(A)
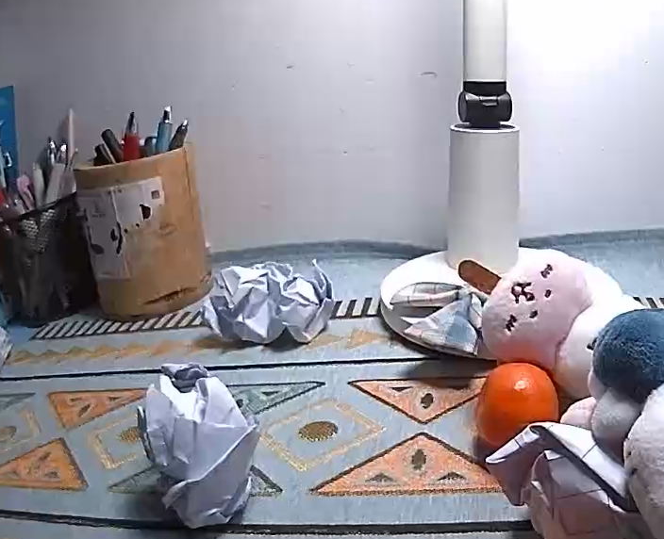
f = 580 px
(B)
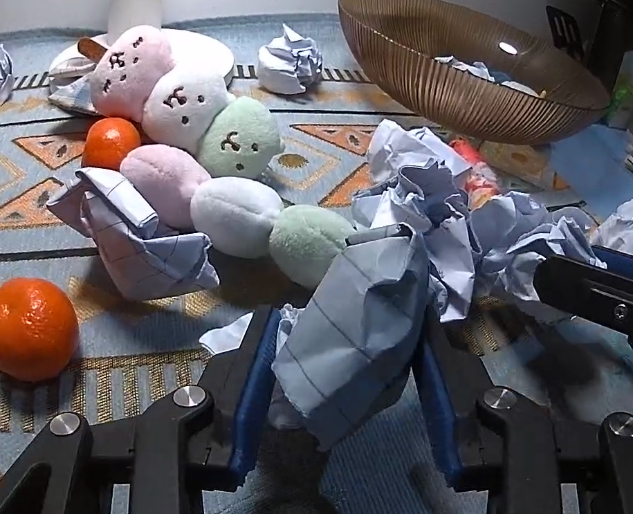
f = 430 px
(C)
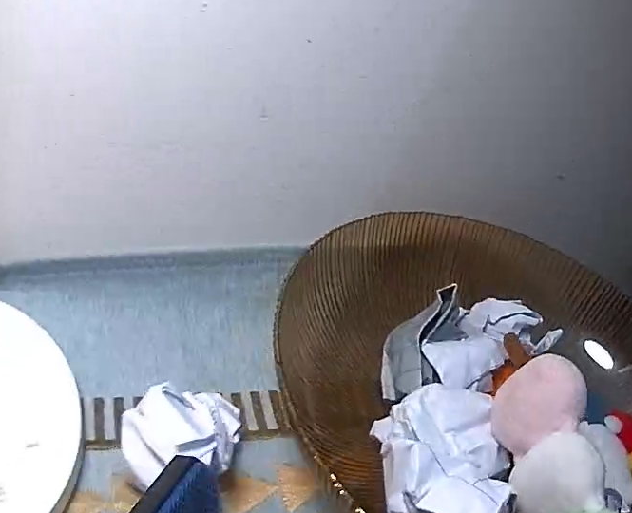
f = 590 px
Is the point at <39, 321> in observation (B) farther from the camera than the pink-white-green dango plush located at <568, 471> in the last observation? nope
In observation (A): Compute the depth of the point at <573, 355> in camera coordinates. roughly 22.5 cm
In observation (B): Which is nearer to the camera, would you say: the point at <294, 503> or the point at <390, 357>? the point at <390, 357>
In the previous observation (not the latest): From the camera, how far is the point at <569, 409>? roughly 16.4 cm
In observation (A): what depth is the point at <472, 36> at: roughly 34.5 cm
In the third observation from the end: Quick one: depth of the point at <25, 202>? roughly 47.9 cm
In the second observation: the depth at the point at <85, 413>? roughly 13.2 cm
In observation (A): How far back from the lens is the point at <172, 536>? roughly 21.1 cm
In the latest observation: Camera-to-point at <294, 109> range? roughly 30.2 cm
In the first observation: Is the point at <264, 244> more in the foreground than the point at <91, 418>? nope
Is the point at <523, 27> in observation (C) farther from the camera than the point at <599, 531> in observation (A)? yep
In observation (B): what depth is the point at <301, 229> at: roughly 15.2 cm
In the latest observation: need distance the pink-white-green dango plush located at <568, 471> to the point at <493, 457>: roughly 4.5 cm
